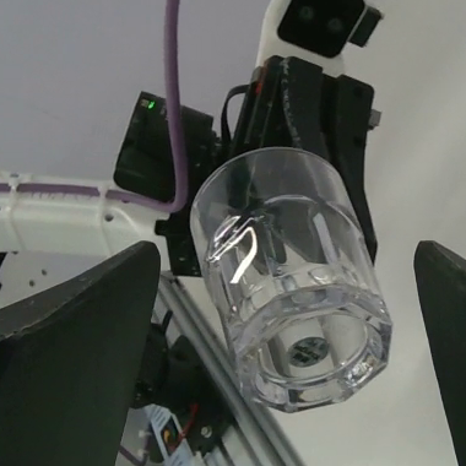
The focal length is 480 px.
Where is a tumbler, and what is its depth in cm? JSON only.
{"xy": [293, 278], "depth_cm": 14.2}
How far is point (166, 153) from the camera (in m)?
0.310
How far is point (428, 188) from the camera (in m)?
0.582
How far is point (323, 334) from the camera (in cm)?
14.4
